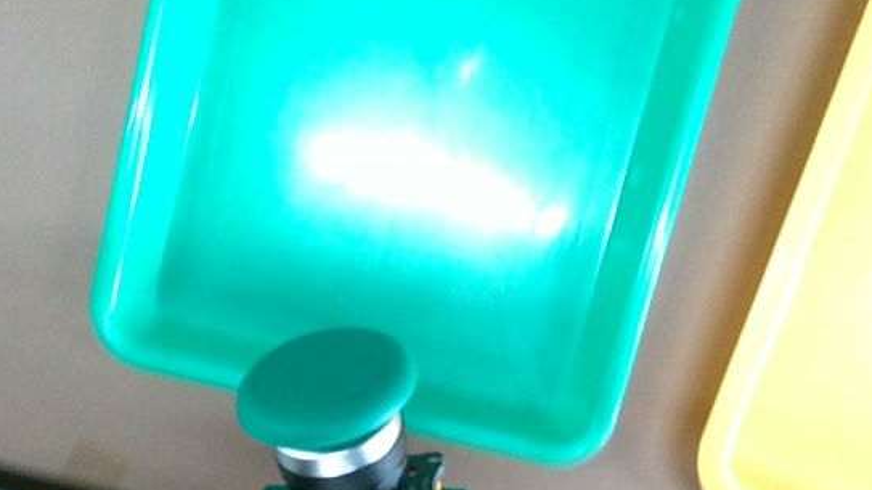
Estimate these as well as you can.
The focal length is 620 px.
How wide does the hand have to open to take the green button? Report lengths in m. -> 0.039 meters
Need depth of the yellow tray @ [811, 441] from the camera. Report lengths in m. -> 0.322 meters
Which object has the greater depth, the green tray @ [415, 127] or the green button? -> The green tray
